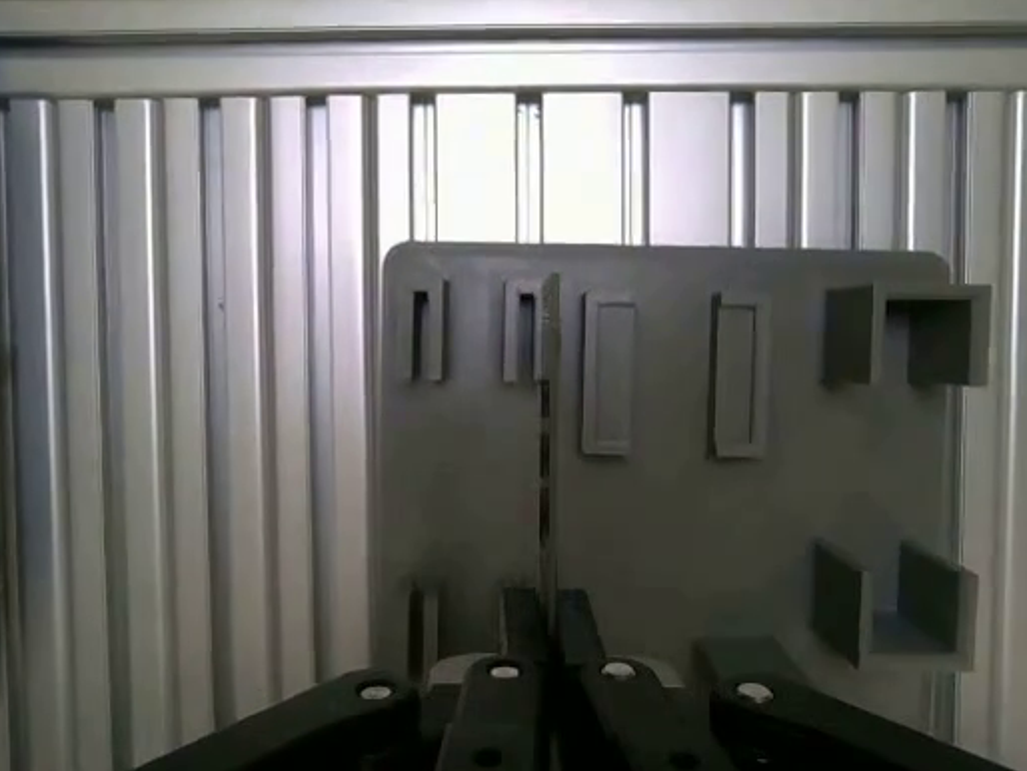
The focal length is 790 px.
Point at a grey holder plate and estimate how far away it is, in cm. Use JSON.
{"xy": [746, 434], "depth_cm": 27.8}
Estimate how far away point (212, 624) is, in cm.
29.9
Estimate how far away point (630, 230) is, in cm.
29.3
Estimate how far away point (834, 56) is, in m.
0.290
